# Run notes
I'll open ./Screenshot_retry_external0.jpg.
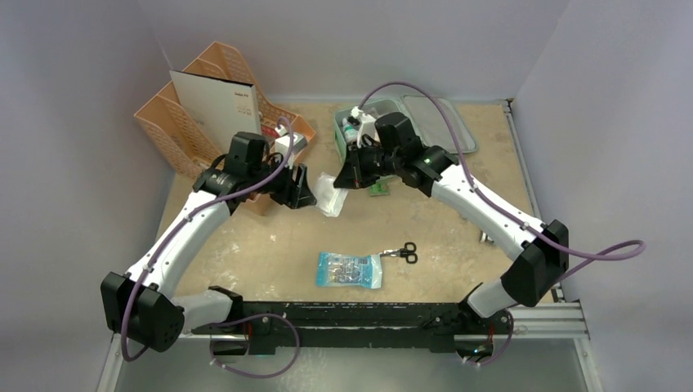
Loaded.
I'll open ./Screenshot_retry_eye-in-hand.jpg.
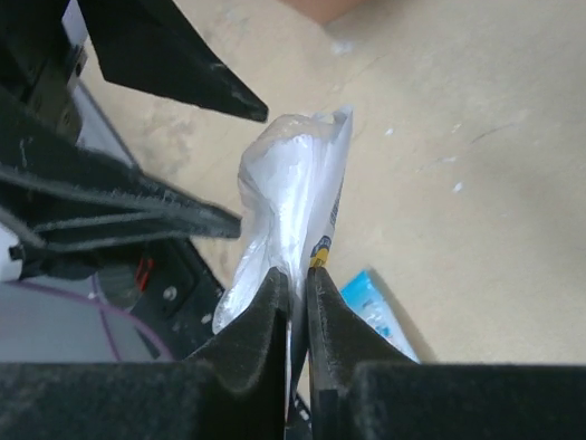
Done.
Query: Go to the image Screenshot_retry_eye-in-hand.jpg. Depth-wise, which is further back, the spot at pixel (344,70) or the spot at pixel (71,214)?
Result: The spot at pixel (344,70).
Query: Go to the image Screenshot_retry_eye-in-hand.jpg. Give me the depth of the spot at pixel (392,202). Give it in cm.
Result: 38.6 cm.
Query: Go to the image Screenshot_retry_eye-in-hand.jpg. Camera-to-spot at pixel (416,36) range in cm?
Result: 37.3 cm.
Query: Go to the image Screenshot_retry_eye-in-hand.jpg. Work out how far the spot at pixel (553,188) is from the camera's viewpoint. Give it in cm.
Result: 32.0 cm.
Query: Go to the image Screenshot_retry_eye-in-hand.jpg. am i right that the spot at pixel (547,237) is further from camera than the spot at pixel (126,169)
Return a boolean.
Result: True
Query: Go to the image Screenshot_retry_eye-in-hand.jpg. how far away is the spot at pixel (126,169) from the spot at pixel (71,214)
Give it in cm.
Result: 3.4 cm.
